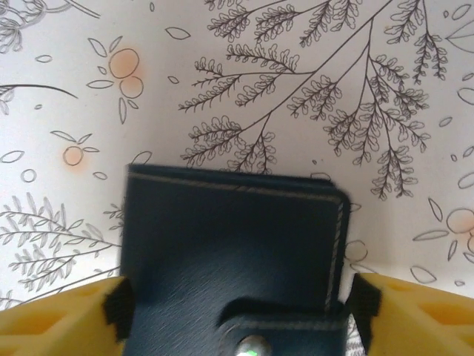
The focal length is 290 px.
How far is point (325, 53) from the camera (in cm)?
10.2
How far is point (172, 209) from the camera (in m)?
0.094
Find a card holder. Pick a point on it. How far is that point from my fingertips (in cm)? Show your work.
Where the fingertips would meet: at (242, 288), depth ≈ 9.3 cm
Card holder: at (226, 248), depth ≈ 9.1 cm
Ahead = object depth - fingertip depth = 9.1 - 9.3 = -0.2 cm
Right of the fingertips ≈ -0.5 cm
Down from the fingertips ≈ -1.3 cm
Total distance = √(ahead² + right² + down²) = √((-0.2)² + (-0.5)² + (-1.3)²) = 1.4 cm
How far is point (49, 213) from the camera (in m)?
0.120
